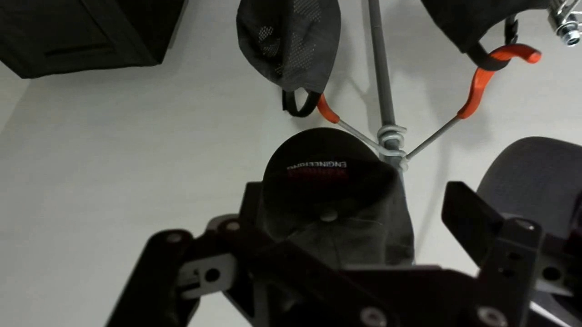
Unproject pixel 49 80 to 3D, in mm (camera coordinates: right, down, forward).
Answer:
(-894, -309, 1226)

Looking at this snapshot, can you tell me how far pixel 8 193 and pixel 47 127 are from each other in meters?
0.24

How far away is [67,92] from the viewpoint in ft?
3.85

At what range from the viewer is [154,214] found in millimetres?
865

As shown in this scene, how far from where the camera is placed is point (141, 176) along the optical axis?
93.4cm

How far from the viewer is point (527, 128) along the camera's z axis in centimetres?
78.8

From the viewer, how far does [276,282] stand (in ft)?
0.29

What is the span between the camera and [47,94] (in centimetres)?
118.9

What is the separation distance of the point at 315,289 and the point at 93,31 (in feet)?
3.55

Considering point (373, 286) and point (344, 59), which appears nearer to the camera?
point (373, 286)

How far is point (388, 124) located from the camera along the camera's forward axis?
0.68 m

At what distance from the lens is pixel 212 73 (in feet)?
3.57

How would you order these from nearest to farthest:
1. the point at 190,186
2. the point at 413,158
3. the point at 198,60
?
the point at 413,158 < the point at 190,186 < the point at 198,60

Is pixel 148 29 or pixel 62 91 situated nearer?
pixel 148 29

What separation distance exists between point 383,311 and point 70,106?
4.391ft

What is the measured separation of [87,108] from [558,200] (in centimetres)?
125.5

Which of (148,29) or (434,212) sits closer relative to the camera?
(434,212)

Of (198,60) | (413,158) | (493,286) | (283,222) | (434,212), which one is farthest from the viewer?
(198,60)

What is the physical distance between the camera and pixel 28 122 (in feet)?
3.73

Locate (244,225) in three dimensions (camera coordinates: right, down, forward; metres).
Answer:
(-0.017, 0.021, 0.117)

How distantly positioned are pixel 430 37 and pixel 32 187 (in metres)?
1.26

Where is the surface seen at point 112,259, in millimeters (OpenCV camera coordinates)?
(-447, 236, 826)

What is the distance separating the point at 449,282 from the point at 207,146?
902 mm
